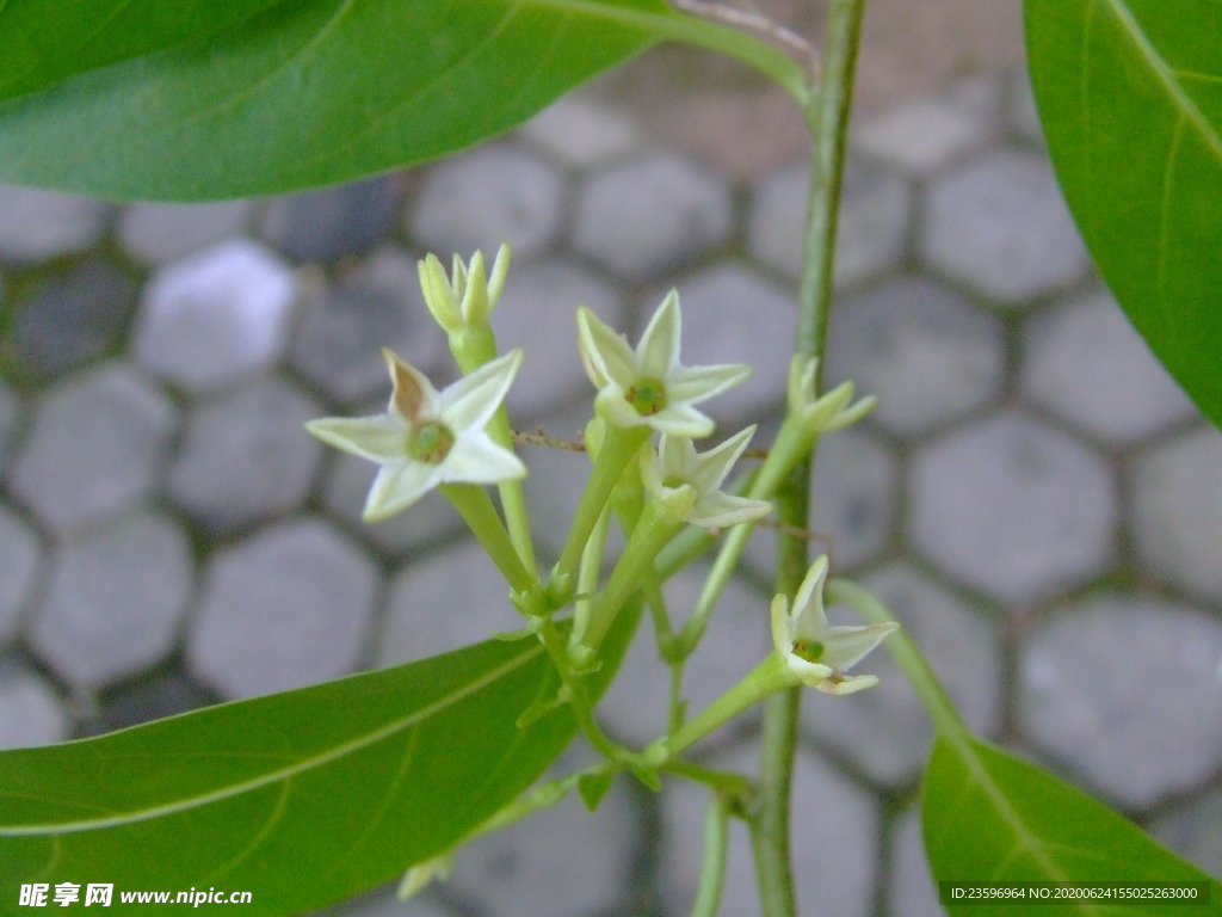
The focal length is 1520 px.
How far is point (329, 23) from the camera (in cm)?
15.6
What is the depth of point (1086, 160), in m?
0.152
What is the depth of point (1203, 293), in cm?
15.2
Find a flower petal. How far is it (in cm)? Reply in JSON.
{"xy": [364, 436], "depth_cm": 11.8}
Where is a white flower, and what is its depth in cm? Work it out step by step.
Pixel: (427, 436)
Edges: (338, 448), (508, 389)
Span in pixels = sqrt((508 - 338)**2 + (448 - 389)**2) = 180 px
Real span ~ 1.4 cm
Distance from the camera = focal length * real span / span in pixels = 1520 * 1.4 / 180 = 11.8 cm
